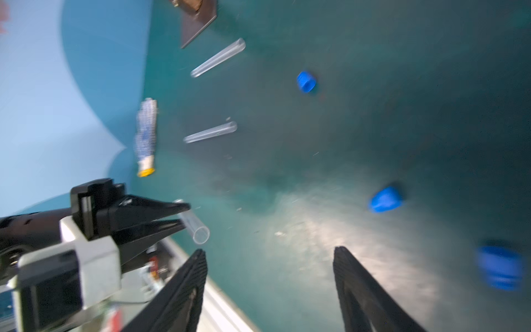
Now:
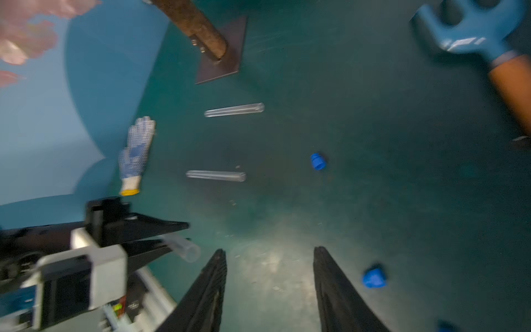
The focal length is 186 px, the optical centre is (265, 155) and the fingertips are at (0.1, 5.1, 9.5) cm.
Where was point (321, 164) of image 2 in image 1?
[310, 83]
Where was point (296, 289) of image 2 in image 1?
[299, 231]
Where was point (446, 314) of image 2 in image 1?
[493, 230]
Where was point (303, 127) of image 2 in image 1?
[286, 49]
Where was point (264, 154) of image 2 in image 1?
[251, 95]
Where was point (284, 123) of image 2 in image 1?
[267, 53]
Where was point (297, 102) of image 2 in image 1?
[276, 23]
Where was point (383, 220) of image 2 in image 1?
[392, 128]
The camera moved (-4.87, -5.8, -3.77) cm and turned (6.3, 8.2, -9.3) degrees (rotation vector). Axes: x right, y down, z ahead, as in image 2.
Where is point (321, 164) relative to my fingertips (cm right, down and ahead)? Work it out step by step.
In image 1: (310, 83)
Lens distortion: small, but non-square pixels can throw off triangulation
Estimated depth ≈ 26.6 cm
Right of the camera = (x - centre x) × depth / focal length = (321 - 265) × 26.6 / 186 = 8.0 cm
Down from the camera = (y - centre y) × depth / focal length = (164 - 155) × 26.6 / 186 = 1.3 cm
Offset = (right, down, depth) - fingertips = (8.0, 1.3, 26.6) - (0.1, 5.1, 9.5) = (7.9, -3.8, 17.1) cm
If I closed now, would that point be between the fingertips? no
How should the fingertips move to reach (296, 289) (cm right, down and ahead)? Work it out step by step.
In image 1: (299, 231)
Lens distortion: small
Without the rotation = (299, 231) rotated by (-6.3, -8.2, 9.3) degrees = (258, 258)
Parallax in x = 258 - 296 = -38 px
Pixels from centre = 258 - 265 = -7 px
Depth = (focal length × move right - pixels from centre × move ahead) / parallax = (186 × (-4.87) - (-7) × (-3.77)) / (-38) = (-905.82 - 26.39) / (-38) = -932.21 / (-38) = 24.5 cm
Right of the camera ≈ 4.1 cm
Down from the camera ≈ 16.5 cm
Offset = (right, down, depth) - fingertips = (4.1, 16.5, 24.5) - (0.1, 5.1, 9.5) = (4.0, 11.4, 15.0) cm
If I closed now, would that point be between the fingertips? no
